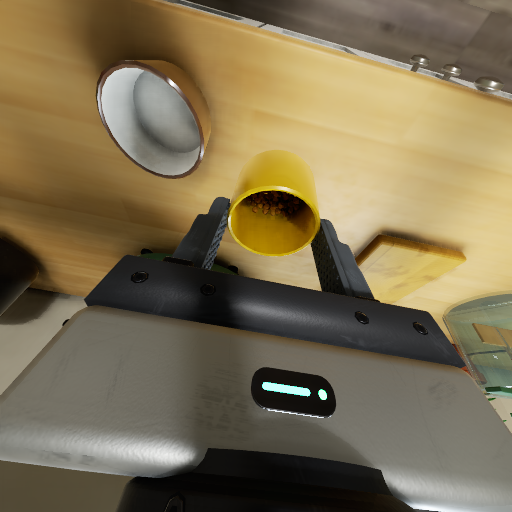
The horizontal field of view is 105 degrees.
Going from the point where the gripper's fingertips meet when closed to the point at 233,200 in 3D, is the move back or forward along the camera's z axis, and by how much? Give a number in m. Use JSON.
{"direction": "back", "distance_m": 0.022}

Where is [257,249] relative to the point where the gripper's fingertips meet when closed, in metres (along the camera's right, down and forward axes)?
(-0.011, 0.022, 0.014)

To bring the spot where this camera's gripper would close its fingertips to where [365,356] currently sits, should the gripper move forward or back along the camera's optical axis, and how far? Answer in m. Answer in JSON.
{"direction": "back", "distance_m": 0.096}

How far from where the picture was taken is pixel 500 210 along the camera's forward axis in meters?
0.243

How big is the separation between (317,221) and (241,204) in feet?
0.235

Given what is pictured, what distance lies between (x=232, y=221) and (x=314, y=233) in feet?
0.199

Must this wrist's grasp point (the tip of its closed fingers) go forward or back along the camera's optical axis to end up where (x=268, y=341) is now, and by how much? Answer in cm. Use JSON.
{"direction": "back", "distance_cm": 9.8}

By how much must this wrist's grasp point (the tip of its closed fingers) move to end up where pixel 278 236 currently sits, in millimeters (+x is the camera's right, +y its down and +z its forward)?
(8, 10, 25)

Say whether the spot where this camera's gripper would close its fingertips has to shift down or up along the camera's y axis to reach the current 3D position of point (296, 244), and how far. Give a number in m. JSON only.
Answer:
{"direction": "down", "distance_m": 0.018}

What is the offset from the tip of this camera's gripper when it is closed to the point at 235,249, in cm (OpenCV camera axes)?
(-5.0, 1.6, 20.8)

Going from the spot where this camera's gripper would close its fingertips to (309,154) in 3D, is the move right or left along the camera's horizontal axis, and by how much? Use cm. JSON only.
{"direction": "right", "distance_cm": 4.7}

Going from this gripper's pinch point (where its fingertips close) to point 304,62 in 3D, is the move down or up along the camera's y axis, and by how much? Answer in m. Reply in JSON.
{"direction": "up", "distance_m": 0.132}

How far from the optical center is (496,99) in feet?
0.548

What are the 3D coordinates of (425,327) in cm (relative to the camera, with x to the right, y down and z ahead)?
(5.7, 2.4, 6.6)

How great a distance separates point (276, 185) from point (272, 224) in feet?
0.237

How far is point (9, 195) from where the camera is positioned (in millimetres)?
314

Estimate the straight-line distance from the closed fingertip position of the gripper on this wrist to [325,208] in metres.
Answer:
0.150

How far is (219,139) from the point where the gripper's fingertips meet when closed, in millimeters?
130

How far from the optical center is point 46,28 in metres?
0.162

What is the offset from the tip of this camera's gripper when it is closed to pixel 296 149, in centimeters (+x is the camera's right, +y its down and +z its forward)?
(3.2, -8.9, 6.4)
